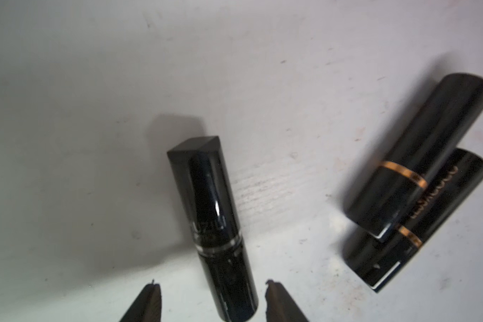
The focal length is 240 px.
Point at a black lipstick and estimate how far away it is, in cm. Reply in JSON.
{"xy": [379, 260], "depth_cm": 11.8}
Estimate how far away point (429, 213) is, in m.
0.114
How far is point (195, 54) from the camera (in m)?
0.089
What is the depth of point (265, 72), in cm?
9.6
